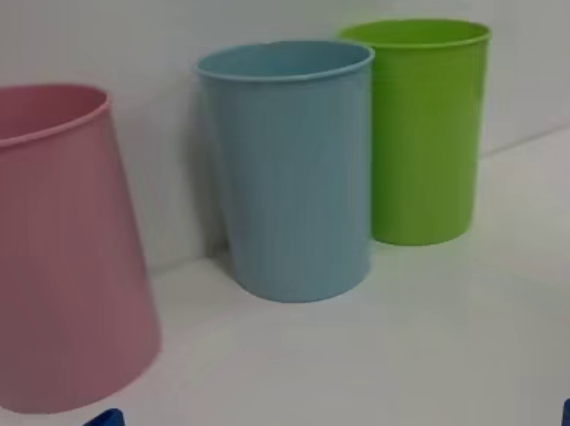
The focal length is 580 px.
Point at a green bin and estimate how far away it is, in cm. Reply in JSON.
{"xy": [424, 132], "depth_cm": 58.3}
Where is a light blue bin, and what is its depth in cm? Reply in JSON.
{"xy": [290, 170], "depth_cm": 49.8}
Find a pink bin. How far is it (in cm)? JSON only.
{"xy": [66, 256], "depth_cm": 40.4}
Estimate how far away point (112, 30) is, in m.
0.511
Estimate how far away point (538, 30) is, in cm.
81.3
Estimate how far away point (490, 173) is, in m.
0.809
